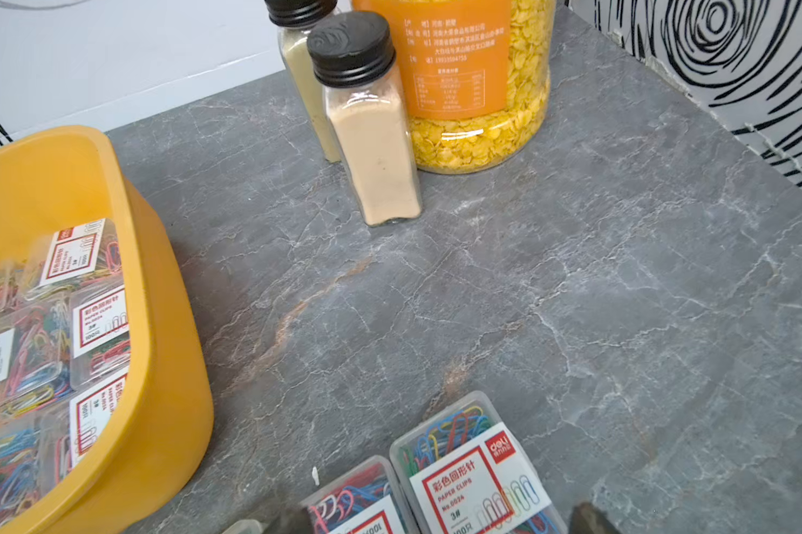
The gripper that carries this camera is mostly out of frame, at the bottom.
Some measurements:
Question: For the fingertips, which is closer: the yellow box @ 46,184 or the jar @ 470,40?
Answer: The jar

